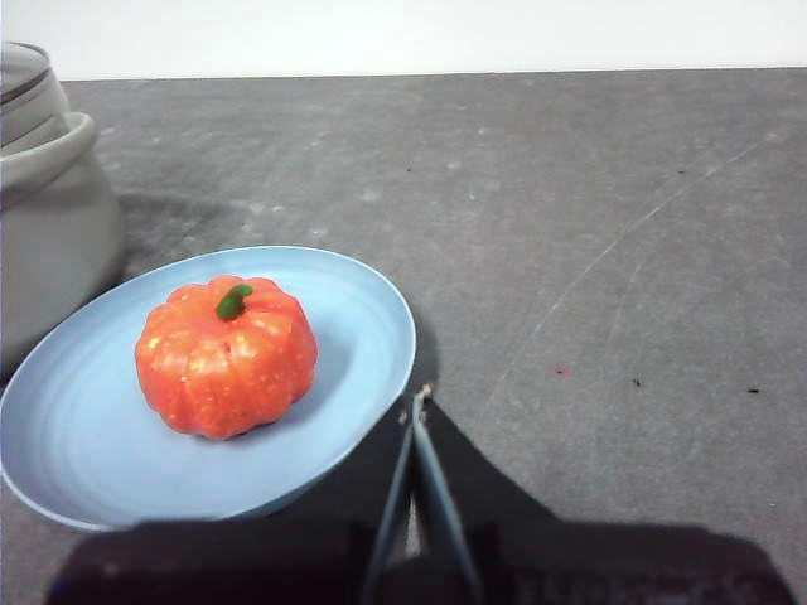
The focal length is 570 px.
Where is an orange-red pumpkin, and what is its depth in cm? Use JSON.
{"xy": [226, 356], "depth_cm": 24.1}
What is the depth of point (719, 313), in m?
0.320
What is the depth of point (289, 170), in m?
0.520
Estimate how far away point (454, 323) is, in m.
0.332
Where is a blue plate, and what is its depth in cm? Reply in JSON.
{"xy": [76, 427], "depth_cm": 27.9}
